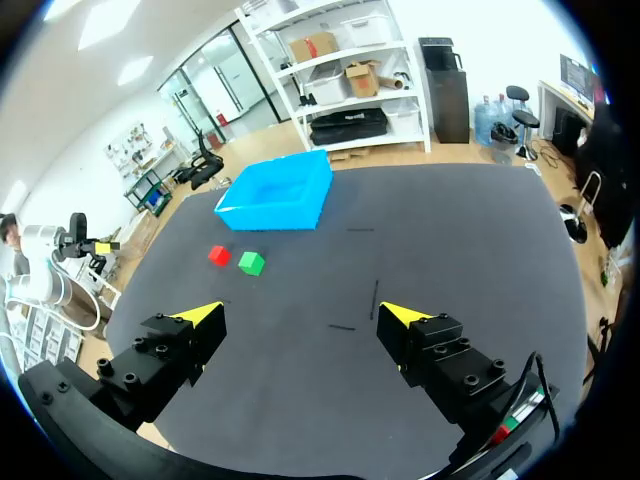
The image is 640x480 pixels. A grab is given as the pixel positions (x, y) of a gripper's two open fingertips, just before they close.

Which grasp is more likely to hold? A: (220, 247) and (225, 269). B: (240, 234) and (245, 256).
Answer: A

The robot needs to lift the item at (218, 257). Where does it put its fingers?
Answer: [[213, 268], [230, 248]]

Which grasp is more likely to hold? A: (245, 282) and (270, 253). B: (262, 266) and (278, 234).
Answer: A

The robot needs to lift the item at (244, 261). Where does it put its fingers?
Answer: [[249, 284], [265, 250]]

